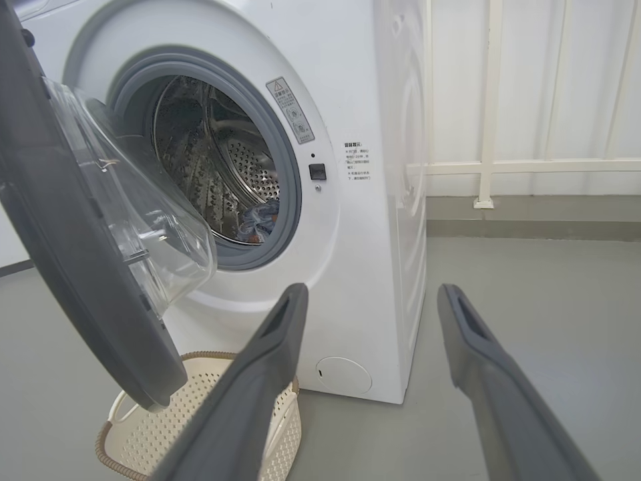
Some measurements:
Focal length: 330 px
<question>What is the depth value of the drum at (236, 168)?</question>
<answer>31.4 inches</answer>
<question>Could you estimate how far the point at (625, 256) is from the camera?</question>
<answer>34.1 inches</answer>
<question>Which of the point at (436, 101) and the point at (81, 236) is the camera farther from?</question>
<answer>The point at (436, 101)</answer>
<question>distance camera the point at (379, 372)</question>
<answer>21.4 inches</answer>
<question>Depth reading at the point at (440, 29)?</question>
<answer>38.5 inches</answer>
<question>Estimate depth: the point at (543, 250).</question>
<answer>38.2 inches</answer>
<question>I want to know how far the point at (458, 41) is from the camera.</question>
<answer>38.3 inches</answer>
